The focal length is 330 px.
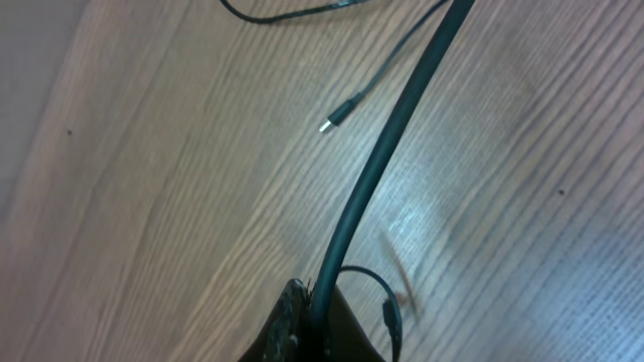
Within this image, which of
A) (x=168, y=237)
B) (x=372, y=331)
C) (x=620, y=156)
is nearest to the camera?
(x=620, y=156)

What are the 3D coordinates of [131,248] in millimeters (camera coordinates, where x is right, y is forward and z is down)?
(-236, 408, 88)

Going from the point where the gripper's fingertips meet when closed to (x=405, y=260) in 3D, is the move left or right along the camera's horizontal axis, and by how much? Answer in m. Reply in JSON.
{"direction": "right", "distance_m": 0.076}

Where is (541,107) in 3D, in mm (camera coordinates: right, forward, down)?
(173, 251, -56)

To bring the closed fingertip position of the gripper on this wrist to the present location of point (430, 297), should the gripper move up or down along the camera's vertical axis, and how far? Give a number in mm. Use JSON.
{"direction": "down", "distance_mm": 67}

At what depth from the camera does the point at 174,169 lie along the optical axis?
15.12 inches

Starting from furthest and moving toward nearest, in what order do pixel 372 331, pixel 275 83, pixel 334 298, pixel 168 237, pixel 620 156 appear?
1. pixel 168 237
2. pixel 275 83
3. pixel 372 331
4. pixel 620 156
5. pixel 334 298

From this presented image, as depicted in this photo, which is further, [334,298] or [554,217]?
[554,217]

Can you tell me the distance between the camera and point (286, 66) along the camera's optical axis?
33.2 centimetres

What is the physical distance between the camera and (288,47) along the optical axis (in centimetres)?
33.1

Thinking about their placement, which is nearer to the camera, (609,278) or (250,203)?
(609,278)

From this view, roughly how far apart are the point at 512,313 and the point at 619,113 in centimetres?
16.8

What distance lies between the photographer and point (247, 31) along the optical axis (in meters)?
0.349

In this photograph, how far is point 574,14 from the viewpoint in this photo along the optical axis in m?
0.243

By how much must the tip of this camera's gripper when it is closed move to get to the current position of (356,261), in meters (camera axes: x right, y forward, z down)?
(0.035, 0.209, 0.042)

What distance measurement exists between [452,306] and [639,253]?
0.134m

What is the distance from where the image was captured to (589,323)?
0.240 m

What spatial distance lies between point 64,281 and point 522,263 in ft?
1.840

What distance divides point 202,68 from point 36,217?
35.8cm

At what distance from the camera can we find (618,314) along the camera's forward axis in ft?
0.762

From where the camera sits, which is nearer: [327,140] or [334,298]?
[334,298]

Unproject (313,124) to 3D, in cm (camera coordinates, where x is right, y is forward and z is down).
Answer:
(-0.5, 32.0, -5.4)

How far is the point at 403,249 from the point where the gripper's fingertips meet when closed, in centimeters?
20.9

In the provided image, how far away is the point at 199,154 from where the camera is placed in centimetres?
37.1

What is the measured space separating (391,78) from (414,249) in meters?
0.153

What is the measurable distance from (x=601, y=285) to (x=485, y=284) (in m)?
0.077

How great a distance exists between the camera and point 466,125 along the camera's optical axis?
270 millimetres
